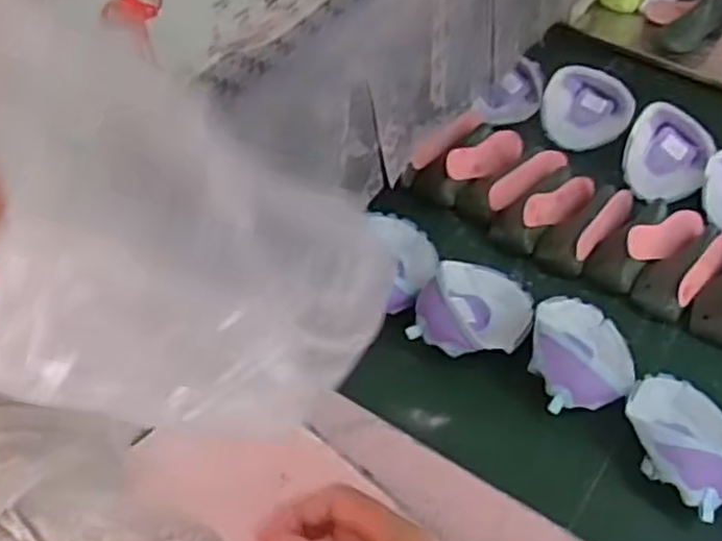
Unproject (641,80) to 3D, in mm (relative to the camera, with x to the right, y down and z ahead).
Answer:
(461, -313, 1193)

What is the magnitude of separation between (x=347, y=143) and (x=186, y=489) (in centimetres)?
39.0

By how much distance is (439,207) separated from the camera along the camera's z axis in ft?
3.422

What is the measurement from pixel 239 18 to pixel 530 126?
59.6cm

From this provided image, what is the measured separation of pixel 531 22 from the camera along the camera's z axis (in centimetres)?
109.9

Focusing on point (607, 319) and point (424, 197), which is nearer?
point (607, 319)

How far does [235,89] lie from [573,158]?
57.1 centimetres

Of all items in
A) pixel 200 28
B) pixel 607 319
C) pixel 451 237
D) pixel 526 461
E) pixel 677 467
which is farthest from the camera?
pixel 451 237

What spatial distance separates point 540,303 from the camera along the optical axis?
0.857 metres

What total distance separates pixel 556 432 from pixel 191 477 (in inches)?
14.68

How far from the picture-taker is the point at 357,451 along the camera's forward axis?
2.551 ft

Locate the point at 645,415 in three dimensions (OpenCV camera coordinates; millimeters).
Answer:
(308, 158, 782)

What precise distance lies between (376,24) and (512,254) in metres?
0.342

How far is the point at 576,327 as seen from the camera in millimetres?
853

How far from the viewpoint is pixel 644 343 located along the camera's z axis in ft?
2.854

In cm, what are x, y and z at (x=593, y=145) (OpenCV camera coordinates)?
(34.2, -18.5, 107.6)

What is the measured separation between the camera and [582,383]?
0.776m

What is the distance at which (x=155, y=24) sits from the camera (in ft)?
1.883

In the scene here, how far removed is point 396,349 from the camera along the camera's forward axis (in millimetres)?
866

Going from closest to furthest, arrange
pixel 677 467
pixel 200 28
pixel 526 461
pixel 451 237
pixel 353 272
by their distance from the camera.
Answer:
pixel 353 272
pixel 200 28
pixel 677 467
pixel 526 461
pixel 451 237

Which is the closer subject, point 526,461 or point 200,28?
point 200,28

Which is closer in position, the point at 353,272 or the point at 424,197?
the point at 353,272

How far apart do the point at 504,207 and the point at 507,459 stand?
1.123ft
